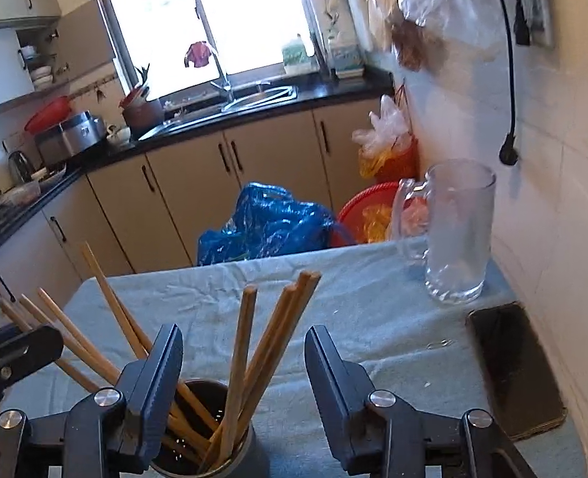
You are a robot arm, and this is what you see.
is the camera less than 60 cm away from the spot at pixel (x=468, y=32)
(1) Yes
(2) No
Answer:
1
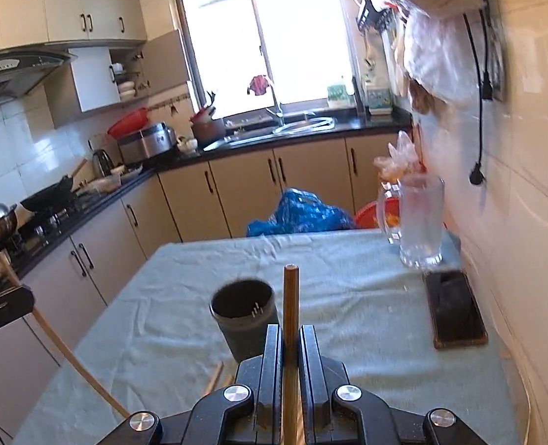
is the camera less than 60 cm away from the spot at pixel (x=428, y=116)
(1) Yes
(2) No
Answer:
2
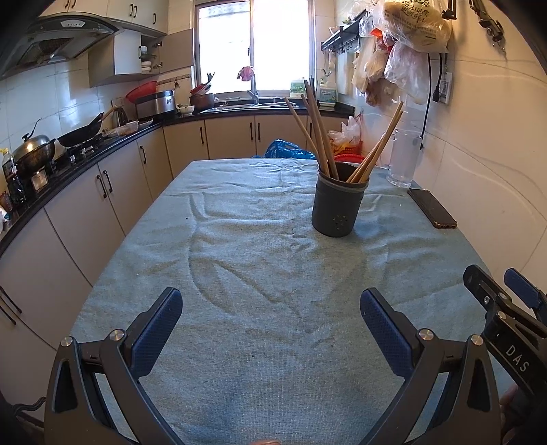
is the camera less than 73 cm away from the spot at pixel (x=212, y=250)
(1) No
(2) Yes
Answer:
2
